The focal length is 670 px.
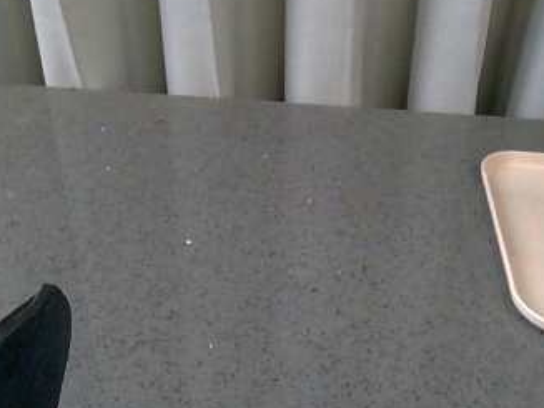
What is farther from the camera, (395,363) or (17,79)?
(17,79)

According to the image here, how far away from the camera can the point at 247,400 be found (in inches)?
14.89

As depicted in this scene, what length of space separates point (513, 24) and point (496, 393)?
41.5cm

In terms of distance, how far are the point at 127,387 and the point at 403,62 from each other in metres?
0.455

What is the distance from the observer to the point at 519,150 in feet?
2.030

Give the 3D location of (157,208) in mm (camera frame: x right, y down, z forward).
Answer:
(-92, 4, 534)

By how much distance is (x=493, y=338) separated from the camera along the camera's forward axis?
0.419 m

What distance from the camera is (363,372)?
39.6 centimetres

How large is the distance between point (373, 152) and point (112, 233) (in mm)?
251

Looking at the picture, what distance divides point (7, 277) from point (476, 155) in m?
0.411

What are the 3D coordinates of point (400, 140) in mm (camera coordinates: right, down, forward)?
(123, -61, 634)

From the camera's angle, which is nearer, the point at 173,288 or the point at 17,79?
the point at 173,288

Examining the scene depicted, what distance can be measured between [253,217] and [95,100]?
27.5 cm

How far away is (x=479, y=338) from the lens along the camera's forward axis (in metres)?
0.419

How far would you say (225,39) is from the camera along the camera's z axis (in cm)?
67.2

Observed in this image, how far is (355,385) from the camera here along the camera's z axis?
388 mm

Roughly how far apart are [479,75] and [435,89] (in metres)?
0.048

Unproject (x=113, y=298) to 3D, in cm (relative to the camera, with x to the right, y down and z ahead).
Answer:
(-10.5, 6.3, 44.6)

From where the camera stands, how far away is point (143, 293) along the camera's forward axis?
451 millimetres

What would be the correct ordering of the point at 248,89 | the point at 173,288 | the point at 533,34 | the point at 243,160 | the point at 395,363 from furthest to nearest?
1. the point at 248,89
2. the point at 533,34
3. the point at 243,160
4. the point at 173,288
5. the point at 395,363

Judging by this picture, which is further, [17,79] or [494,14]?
[17,79]

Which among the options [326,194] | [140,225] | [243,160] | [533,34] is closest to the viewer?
[140,225]

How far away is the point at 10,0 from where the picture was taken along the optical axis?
69.6 cm
